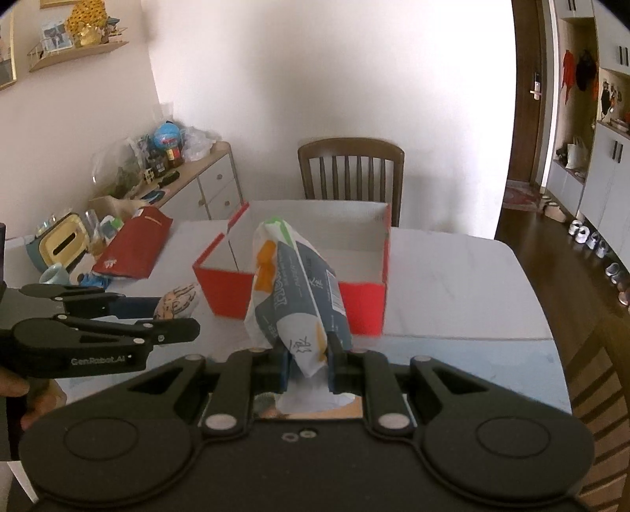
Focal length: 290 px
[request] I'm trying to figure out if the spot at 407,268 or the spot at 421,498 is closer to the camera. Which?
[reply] The spot at 421,498
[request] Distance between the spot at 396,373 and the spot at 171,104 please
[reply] 60.0 in
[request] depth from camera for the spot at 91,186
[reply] 33.4 in
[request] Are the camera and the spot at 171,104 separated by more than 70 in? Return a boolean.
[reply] False
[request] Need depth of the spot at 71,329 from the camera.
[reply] 5.4 in
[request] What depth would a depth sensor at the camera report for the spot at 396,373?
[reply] 3.5 in
